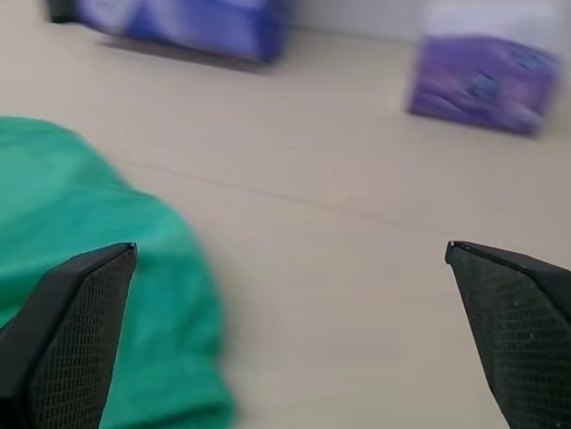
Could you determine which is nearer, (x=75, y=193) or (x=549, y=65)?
(x=75, y=193)

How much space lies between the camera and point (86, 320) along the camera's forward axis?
0.071m

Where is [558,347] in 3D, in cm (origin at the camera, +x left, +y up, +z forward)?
(-4.0, -2.0, 7.2)

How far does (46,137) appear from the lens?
1.091 feet

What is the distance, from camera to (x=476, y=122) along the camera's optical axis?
426 millimetres

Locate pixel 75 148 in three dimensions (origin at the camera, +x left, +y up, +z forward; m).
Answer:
(0.154, 0.049, 0.326)

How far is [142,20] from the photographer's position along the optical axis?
1.615ft

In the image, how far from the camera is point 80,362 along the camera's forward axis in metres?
0.069

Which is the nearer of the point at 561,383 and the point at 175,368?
the point at 561,383

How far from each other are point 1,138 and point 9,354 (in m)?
0.330

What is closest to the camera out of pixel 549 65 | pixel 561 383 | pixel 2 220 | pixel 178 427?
pixel 561 383

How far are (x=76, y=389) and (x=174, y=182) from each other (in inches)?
10.47

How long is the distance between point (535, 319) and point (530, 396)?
0.50 inches

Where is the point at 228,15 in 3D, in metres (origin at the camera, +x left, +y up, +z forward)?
(0.059, 0.206, 0.472)

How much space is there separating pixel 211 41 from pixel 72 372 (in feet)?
1.527

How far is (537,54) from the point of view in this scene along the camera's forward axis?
40.7 centimetres

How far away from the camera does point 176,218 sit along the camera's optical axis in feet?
0.825

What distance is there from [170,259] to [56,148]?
16.5cm

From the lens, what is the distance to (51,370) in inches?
2.36

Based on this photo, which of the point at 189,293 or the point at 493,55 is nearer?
the point at 189,293

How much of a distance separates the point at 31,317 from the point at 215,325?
0.154m

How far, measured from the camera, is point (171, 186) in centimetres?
32.0

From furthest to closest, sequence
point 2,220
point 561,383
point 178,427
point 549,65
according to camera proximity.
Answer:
1. point 549,65
2. point 2,220
3. point 178,427
4. point 561,383
